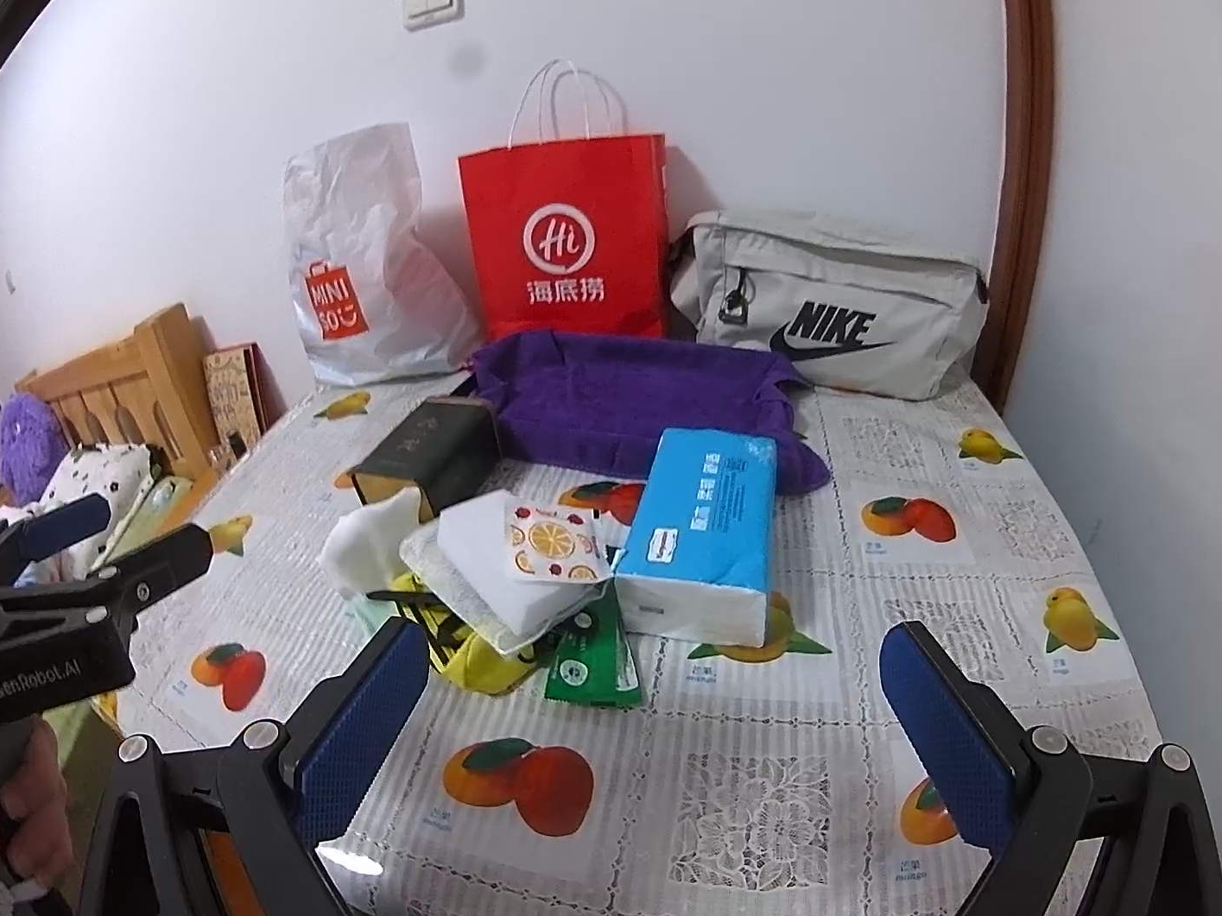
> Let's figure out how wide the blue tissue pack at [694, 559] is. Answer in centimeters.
8.4 cm.
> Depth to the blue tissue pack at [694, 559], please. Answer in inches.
11.8 in.
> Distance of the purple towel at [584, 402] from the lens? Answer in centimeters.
55.7 cm.
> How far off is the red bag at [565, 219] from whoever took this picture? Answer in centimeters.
55.3 cm.
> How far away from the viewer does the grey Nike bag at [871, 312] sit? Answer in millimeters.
525 mm.
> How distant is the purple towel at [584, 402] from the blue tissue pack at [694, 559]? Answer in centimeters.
30.2 cm.
